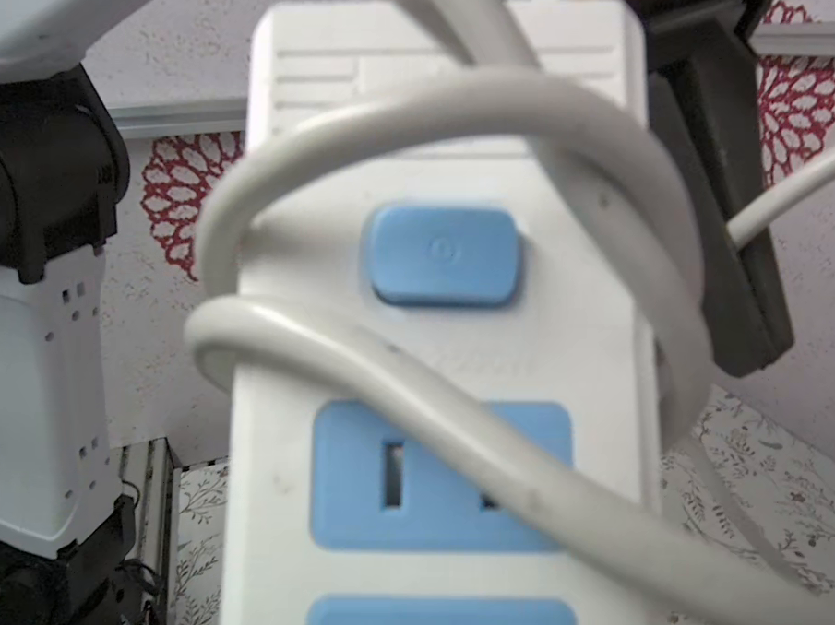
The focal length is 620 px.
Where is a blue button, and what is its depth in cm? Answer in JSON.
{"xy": [440, 255], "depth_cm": 8.1}
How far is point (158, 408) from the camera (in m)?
0.78
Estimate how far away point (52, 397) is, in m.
0.35
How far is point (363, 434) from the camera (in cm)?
8.0
